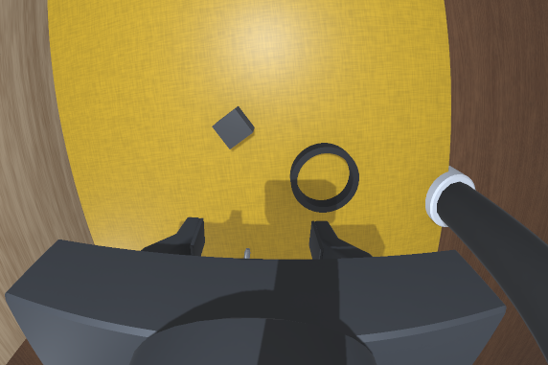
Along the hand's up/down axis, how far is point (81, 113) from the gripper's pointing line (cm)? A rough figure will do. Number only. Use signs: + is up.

+3

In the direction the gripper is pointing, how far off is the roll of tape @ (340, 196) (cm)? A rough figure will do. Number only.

24

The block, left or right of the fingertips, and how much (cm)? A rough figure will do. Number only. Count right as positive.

-3

